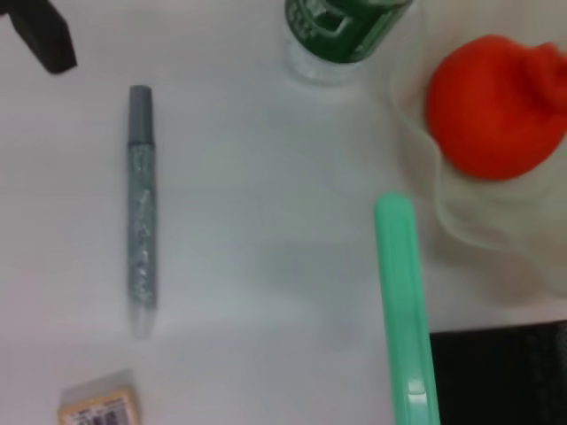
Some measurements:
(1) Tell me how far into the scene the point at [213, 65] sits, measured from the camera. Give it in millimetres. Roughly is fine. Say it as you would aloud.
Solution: Three hundred eleven millimetres
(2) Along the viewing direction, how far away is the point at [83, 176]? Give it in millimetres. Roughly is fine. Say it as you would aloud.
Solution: Two hundred seventy-three millimetres
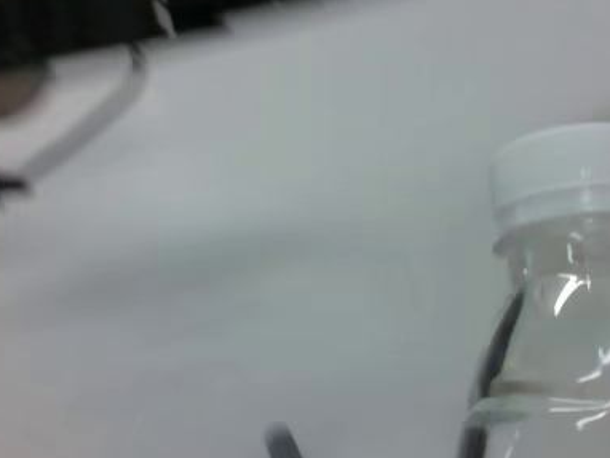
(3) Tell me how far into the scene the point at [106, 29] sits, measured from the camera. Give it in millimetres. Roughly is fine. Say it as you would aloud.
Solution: Three hundred forty millimetres
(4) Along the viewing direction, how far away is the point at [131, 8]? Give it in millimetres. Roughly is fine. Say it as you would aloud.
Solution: Three hundred thirty-five millimetres
